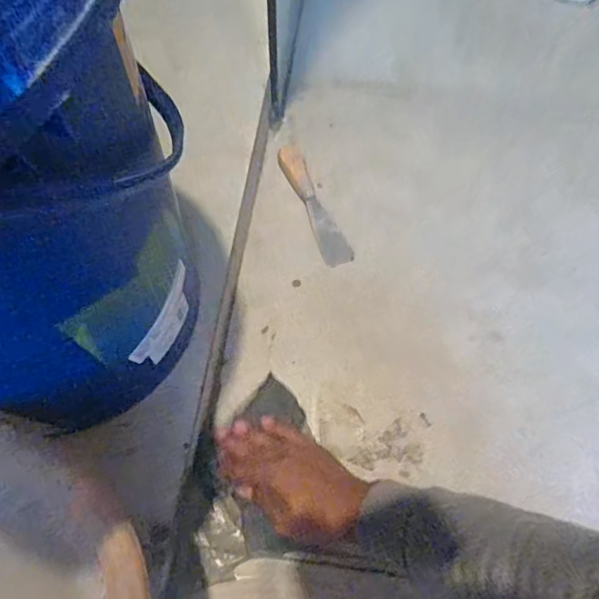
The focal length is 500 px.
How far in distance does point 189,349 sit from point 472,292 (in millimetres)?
331

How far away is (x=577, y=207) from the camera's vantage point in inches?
25.90

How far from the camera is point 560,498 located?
1.634ft

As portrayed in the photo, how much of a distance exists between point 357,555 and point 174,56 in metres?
0.622

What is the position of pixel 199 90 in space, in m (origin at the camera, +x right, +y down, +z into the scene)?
(-0.135, -0.280, 0.666)

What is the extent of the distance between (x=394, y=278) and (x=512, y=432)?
8.26 inches

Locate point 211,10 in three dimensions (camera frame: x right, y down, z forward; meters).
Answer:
(-0.113, -0.369, 0.634)

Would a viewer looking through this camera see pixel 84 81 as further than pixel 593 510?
No

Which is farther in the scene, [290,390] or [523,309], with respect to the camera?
[523,309]

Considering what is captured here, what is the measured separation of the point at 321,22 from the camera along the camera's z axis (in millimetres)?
792

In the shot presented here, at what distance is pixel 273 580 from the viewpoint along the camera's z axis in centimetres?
46.0

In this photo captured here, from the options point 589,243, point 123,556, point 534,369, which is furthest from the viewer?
point 589,243

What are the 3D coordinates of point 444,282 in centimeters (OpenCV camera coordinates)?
(17.0, -2.0, 58.3)

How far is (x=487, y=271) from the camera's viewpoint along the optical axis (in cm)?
59.6

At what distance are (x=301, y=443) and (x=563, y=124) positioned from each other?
0.564 meters

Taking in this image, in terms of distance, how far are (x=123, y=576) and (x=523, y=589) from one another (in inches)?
9.37

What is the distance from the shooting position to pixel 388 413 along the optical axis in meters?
0.525

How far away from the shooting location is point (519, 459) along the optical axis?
513 millimetres

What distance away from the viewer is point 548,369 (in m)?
0.560

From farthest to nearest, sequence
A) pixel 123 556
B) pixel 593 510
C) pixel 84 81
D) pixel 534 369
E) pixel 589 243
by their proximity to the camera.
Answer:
1. pixel 589 243
2. pixel 534 369
3. pixel 593 510
4. pixel 84 81
5. pixel 123 556

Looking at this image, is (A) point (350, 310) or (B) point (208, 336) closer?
(B) point (208, 336)

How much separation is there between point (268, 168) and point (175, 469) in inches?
15.39

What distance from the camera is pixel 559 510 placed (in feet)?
1.619
